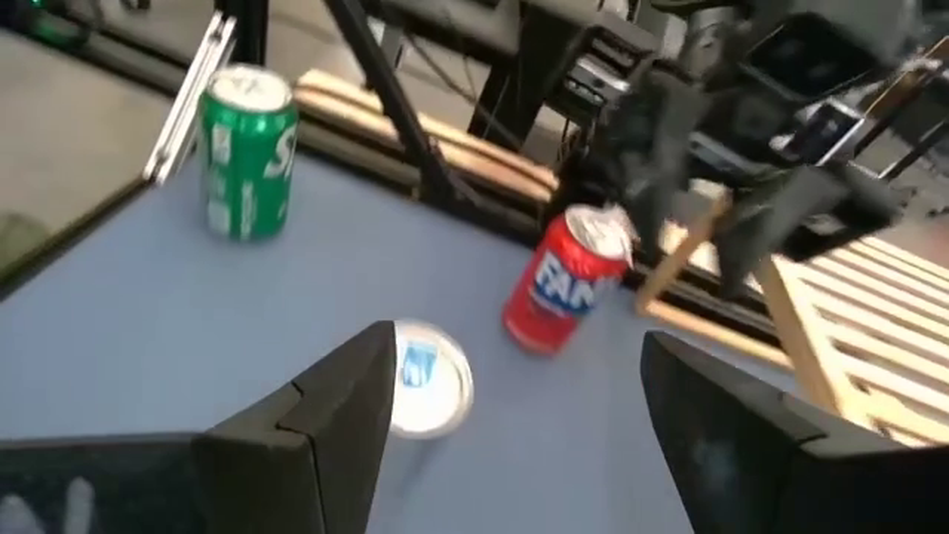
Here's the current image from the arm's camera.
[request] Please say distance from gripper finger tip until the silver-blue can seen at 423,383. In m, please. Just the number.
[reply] 0.102
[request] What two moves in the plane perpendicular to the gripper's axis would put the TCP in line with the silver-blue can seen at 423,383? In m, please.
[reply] 0.034 left, then 0.060 down
